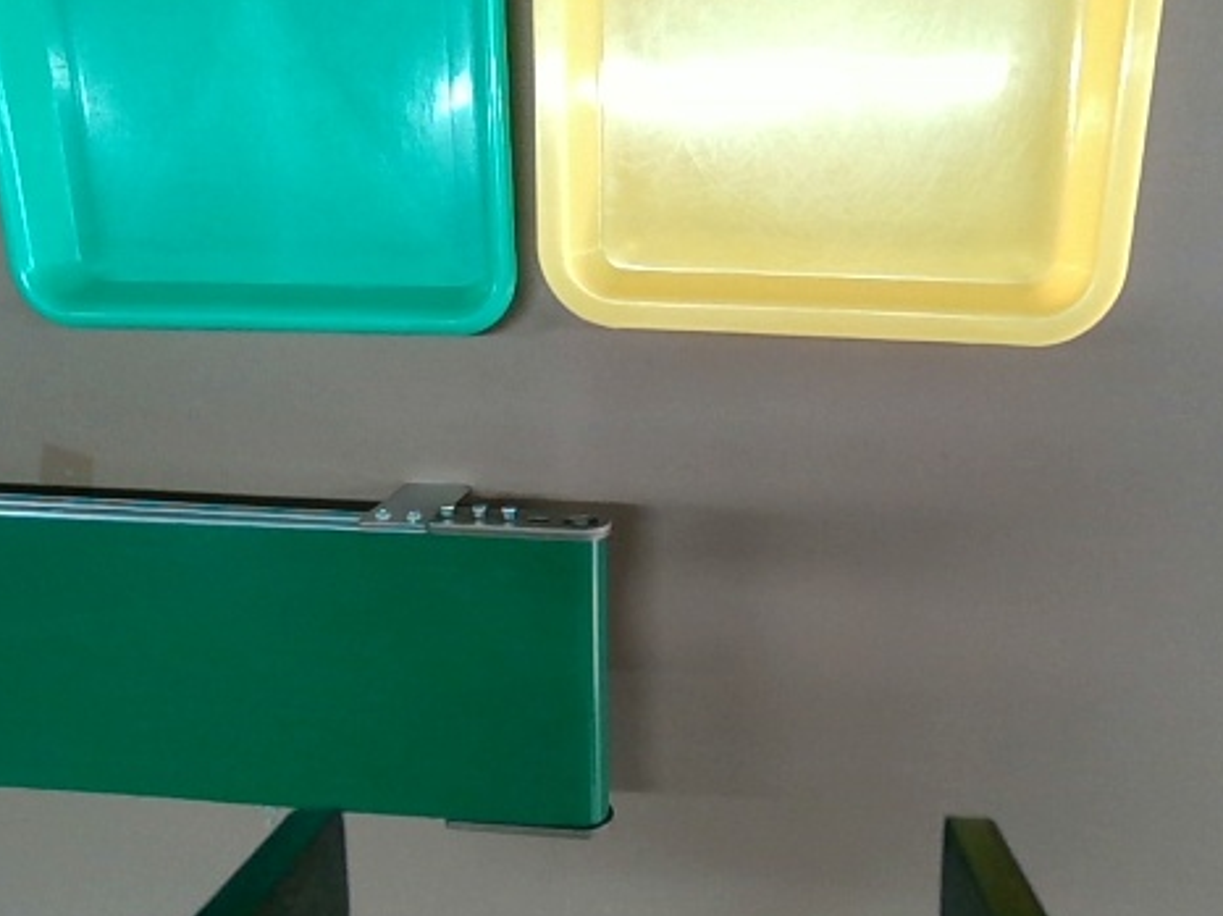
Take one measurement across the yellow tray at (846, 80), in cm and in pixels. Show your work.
True size ≈ 26.4 cm
Opposite edges: (536, 90), (1148, 90)
Size in the image = 1148 − 536 = 612 px
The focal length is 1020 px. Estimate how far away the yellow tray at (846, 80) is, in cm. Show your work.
Depth = focal length × true size / size in the image = 1020 × 26.4 / 612 = 44.0 cm
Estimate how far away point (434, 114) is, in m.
0.479
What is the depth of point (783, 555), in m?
0.523
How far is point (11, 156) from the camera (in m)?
0.482
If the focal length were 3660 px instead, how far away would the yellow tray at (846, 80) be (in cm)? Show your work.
Depth = focal length × true size / size in the image = 3660 × 26.4 / 612 = 157.9 cm
